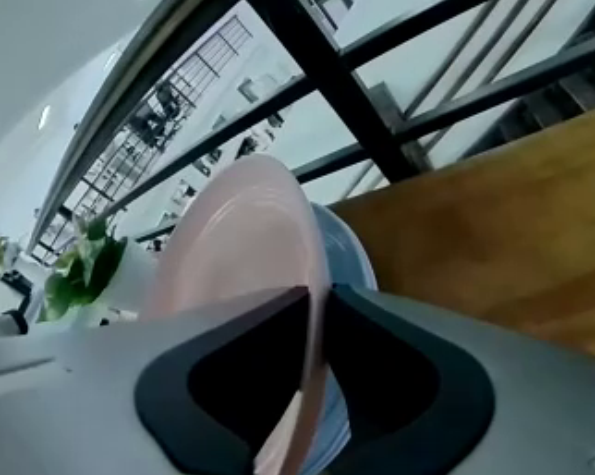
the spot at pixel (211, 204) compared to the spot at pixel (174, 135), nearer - The spot at pixel (211, 204).
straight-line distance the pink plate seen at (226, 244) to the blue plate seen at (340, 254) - 8 centimeters.
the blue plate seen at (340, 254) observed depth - 21 centimeters.
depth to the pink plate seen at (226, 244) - 19 centimeters.
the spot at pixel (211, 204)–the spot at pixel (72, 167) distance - 78 centimeters.
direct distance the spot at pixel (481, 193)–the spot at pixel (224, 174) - 19 centimeters.
